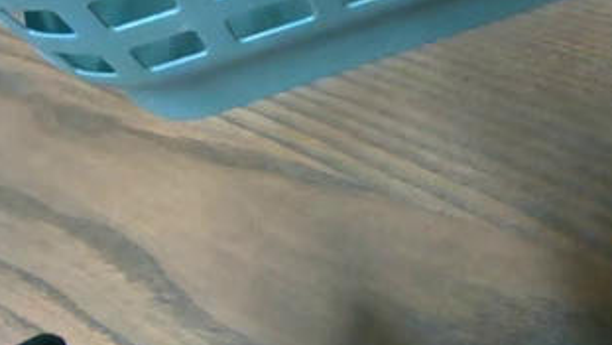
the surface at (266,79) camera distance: 236mm
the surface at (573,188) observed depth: 200mm
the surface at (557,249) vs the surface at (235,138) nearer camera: The surface at (557,249)
